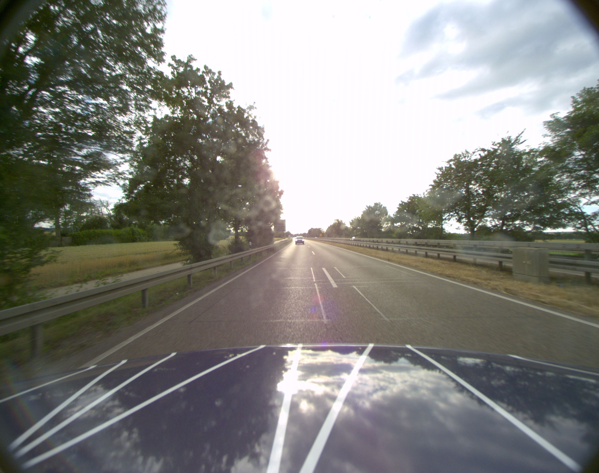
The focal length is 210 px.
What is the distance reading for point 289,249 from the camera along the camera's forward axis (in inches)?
1041

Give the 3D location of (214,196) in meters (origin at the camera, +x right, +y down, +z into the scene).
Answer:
(-5.16, -2.52, 12.64)

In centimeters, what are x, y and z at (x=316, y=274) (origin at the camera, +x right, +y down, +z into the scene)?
(68, 154, 917)

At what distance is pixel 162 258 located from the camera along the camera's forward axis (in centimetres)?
2049

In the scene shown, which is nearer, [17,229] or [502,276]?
[17,229]

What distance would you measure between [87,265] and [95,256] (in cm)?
488

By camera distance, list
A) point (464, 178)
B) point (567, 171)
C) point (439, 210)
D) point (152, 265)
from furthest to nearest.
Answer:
point (439, 210)
point (464, 178)
point (152, 265)
point (567, 171)

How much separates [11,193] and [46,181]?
1.00 metres

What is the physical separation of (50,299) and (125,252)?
20.6 metres

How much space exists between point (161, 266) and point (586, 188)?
3490cm

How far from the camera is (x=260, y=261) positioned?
47.6 feet

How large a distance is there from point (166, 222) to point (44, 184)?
14.7ft

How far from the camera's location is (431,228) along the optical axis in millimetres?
33583

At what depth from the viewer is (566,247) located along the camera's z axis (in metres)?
6.40

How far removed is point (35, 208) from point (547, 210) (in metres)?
36.1

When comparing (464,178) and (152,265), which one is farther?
(464,178)

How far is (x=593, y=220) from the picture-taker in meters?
15.3

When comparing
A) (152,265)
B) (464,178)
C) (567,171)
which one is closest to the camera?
(567,171)

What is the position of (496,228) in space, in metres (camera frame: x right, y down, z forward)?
(25.61, -1.31, 27.47)

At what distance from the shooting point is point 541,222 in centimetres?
2218

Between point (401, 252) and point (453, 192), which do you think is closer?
point (401, 252)

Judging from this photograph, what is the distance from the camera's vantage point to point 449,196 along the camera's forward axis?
23.8m

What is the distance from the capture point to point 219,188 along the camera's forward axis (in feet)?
39.6
